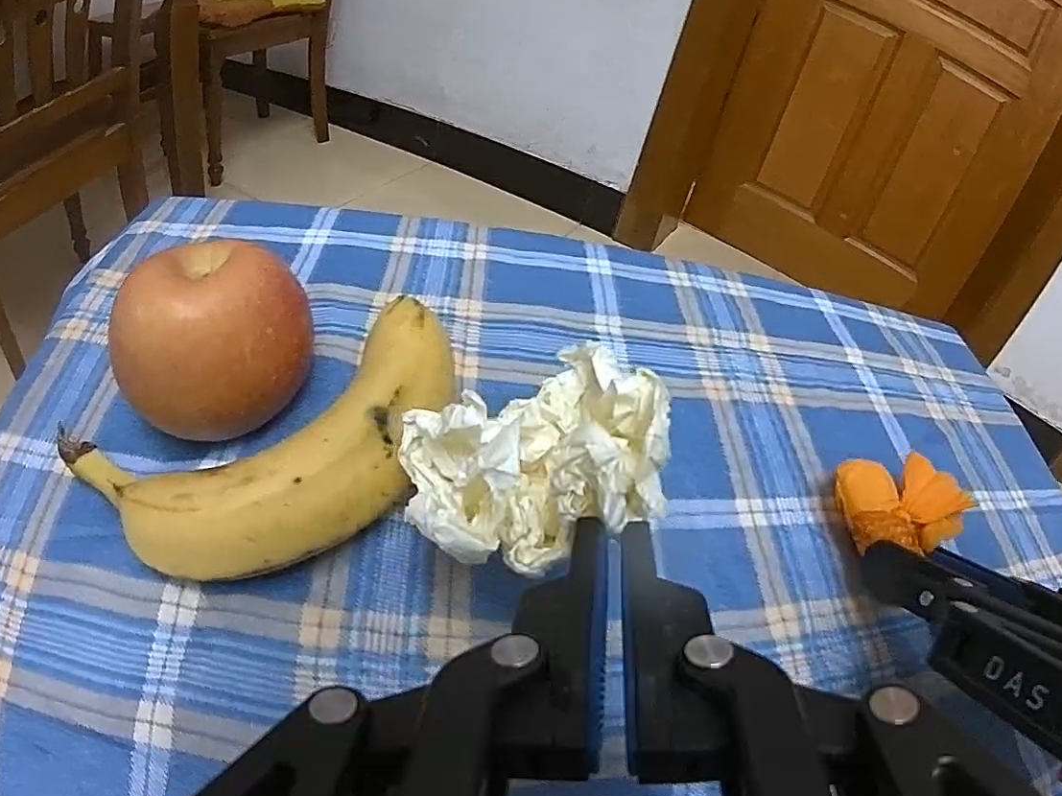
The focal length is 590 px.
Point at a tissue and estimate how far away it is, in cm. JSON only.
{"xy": [511, 479], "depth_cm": 13.0}
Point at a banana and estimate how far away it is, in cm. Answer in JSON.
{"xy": [255, 514], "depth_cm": 13.1}
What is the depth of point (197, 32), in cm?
75.1
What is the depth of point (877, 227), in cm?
139.1
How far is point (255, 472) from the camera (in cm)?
13.6
